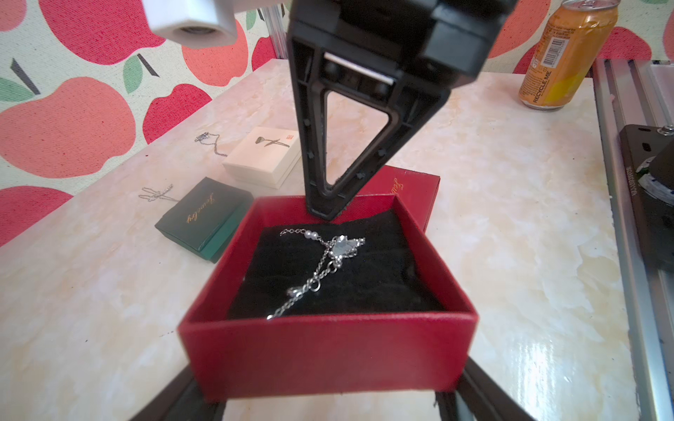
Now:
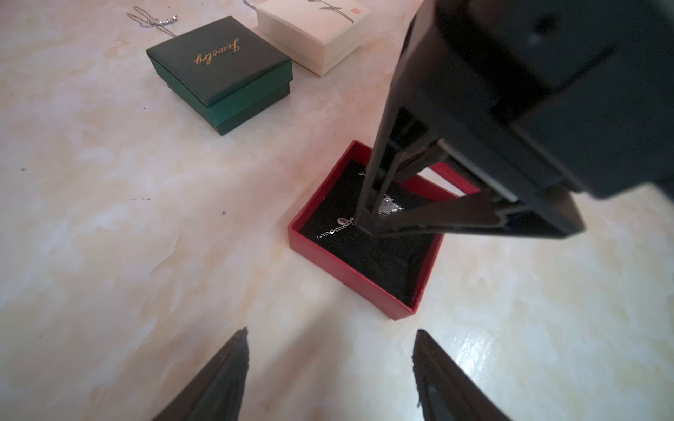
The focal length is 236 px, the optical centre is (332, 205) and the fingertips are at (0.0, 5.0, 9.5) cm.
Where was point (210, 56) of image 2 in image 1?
[196, 213]
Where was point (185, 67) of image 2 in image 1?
[181, 227]
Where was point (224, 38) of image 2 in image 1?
[204, 195]
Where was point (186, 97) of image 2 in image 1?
[185, 247]
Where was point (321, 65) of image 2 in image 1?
[275, 183]
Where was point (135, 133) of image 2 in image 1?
[156, 284]
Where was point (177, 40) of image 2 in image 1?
[173, 209]
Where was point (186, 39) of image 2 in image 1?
[179, 206]
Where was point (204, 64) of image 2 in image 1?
[193, 221]
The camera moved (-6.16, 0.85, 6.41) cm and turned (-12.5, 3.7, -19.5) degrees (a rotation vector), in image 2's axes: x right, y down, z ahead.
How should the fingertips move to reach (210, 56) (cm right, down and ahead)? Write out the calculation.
Same point in image 1: (196, 213)
Lens distortion: small, but non-square pixels can throw off triangulation
Depth by eye ~ 19.3 cm
Right of the camera ~ -10.0 cm
Down from the camera ~ -11.4 cm
Offset = (right, down, depth) - fingertips = (-10.0, -11.4, 19.3) - (0.0, 5.0, 9.5) = (-10.0, -16.4, 9.8) cm
Would closing now pinch that exact spot? no
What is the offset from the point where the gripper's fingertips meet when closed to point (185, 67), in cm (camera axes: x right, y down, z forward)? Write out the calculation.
Same point in image 1: (181, 227)
Lens distortion: small, but non-square pixels can throw off triangulation
Depth by eye ~ 18.5 cm
Right of the camera ~ -11.5 cm
Down from the camera ~ -10.1 cm
Offset = (right, down, depth) - fingertips = (-11.5, -10.1, 18.5) - (0.0, 5.0, 9.5) = (-11.5, -15.1, 9.0) cm
Would closing now pinch that exact spot? no
